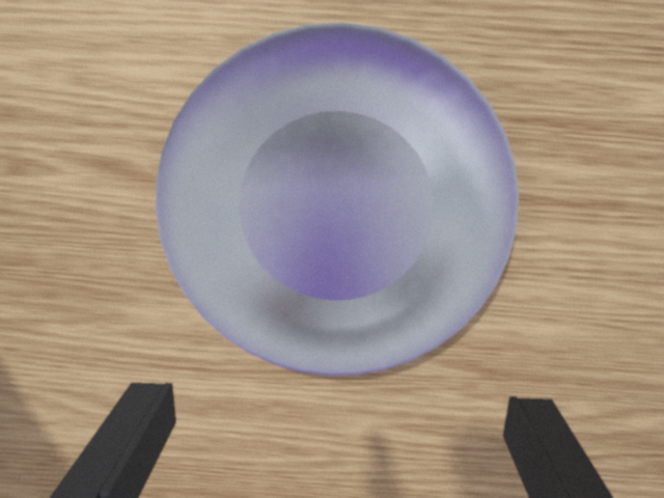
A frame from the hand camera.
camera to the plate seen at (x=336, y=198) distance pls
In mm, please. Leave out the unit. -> 315
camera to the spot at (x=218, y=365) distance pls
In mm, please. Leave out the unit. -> 363
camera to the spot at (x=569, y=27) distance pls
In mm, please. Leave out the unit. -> 283
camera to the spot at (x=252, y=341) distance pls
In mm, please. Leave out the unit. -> 331
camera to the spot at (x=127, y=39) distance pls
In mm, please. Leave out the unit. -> 292
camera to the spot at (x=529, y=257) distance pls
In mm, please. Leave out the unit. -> 329
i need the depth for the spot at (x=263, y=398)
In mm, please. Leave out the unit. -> 371
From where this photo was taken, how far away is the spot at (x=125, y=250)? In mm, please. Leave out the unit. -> 335
